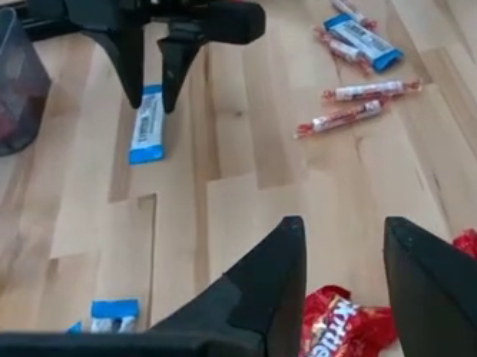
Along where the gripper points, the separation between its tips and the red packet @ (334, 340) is 13 cm.
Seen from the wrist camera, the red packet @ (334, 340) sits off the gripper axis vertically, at 15 cm down.
